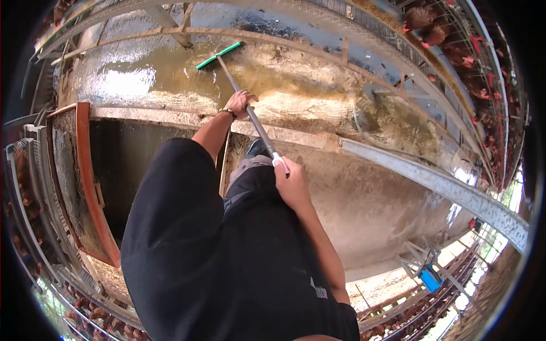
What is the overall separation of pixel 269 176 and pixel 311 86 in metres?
1.071

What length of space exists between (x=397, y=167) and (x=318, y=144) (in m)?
0.574

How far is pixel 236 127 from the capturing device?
3.380 ft

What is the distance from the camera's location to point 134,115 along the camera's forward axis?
902 mm

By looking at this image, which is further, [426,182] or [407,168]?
[407,168]

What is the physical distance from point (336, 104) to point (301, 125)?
371mm

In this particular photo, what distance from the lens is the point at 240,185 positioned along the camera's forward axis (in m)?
0.465

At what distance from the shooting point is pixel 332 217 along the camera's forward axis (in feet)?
5.208

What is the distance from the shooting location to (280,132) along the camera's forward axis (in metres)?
1.064

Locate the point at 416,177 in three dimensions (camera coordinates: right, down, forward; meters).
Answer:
(0.595, 0.047, 0.513)

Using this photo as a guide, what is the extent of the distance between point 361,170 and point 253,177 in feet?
4.447

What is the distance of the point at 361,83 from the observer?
1244 mm

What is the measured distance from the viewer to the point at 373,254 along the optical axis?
1.793 meters

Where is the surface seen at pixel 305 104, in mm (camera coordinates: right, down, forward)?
(286, -467, 1262)

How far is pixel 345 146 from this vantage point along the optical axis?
3.519ft

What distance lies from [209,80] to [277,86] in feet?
1.669

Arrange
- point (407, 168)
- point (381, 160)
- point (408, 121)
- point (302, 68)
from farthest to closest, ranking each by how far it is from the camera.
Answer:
point (408, 121), point (302, 68), point (381, 160), point (407, 168)

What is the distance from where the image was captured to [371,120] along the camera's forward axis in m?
1.343

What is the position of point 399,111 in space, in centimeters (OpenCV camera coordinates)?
(137.9, -57.0, 139.3)

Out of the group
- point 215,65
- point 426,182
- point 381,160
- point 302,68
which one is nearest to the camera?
point 426,182

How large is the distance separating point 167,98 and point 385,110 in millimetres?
1915

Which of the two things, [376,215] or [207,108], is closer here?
[207,108]
